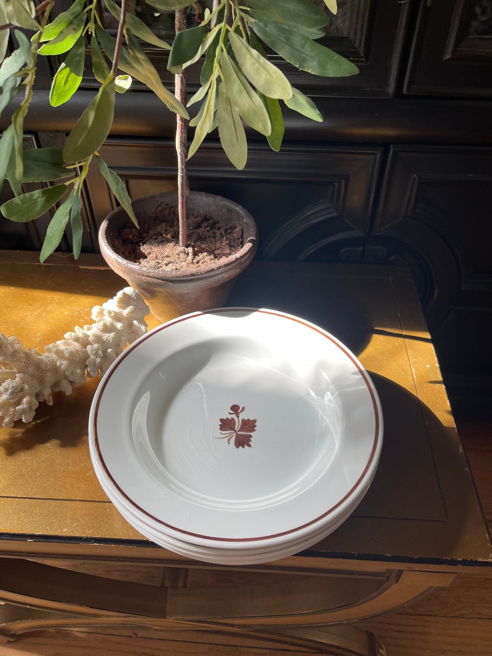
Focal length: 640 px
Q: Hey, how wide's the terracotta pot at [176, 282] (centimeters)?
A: 14.1 cm
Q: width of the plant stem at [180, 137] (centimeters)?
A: 0.9 cm
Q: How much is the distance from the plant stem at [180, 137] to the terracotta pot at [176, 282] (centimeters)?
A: 13.1 cm
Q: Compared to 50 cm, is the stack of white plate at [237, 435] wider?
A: No
